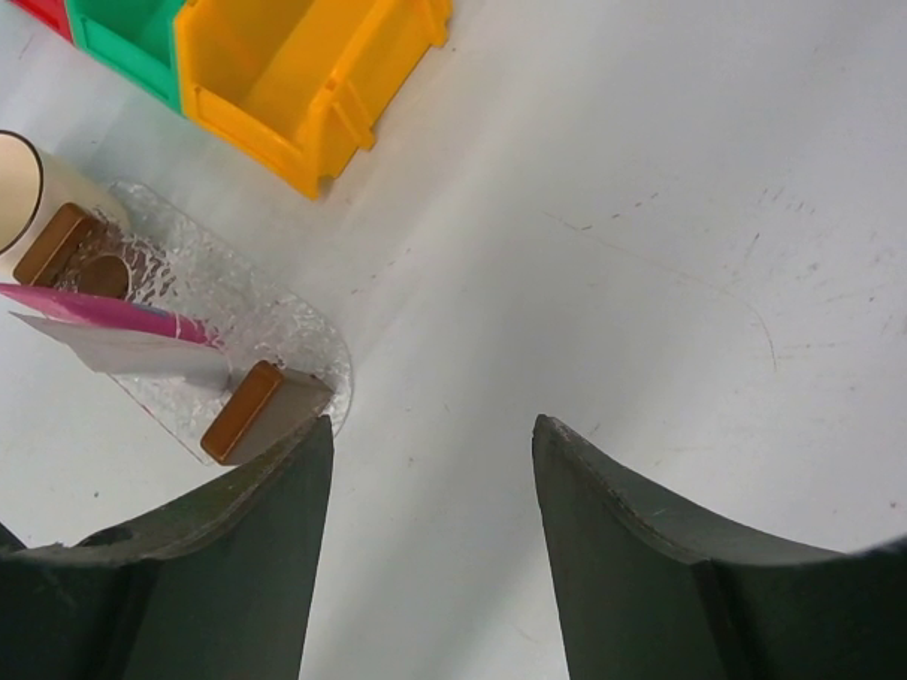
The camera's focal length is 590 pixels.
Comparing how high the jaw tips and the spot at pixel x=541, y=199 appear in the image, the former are lower.
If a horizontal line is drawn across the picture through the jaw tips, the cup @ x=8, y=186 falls above it.
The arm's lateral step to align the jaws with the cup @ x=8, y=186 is 28.8 cm to the left.
